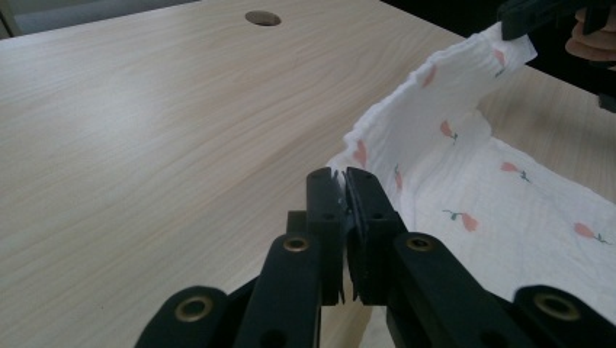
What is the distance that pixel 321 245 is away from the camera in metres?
0.080

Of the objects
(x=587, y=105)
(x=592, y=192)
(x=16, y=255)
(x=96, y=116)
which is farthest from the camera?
(x=587, y=105)

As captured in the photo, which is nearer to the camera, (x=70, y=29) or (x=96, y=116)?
(x=96, y=116)

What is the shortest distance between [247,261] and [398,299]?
0.443 ft

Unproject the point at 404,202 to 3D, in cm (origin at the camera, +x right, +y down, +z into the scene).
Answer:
(7.1, 2.1, 23.3)

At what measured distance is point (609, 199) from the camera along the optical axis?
290 millimetres

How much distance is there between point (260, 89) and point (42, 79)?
0.188 metres

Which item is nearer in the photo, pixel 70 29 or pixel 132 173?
pixel 132 173

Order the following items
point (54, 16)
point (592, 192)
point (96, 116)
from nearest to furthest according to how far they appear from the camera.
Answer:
1. point (96, 116)
2. point (592, 192)
3. point (54, 16)

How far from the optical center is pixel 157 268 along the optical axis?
18.0 cm

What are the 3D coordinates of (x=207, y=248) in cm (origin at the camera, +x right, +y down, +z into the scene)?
(-6.2, 4.6, 19.3)

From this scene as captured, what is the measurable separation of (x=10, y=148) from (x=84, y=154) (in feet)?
0.153

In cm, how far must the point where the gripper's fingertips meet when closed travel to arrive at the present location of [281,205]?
11.6

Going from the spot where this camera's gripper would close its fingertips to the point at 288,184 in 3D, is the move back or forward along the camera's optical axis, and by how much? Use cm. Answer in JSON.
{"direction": "forward", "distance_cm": 12.5}

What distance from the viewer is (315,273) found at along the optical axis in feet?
0.209

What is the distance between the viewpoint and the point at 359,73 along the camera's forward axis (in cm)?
37.0

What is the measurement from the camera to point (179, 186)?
22.1 cm

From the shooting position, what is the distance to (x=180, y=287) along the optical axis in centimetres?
17.5

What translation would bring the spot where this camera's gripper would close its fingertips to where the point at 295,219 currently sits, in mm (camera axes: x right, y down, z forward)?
(-13, 6, -23)

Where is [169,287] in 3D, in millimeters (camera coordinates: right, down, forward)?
(-77, 63, 174)

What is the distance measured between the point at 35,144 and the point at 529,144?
442 mm

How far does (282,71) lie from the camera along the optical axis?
345mm

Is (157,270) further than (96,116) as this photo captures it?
No

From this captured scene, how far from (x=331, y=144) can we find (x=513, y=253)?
16.1cm

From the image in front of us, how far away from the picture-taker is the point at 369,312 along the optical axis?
7.24 inches

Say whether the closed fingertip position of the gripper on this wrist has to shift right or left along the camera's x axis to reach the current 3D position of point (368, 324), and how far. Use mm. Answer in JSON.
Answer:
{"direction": "right", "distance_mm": 25}

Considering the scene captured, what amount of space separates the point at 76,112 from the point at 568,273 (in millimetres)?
392
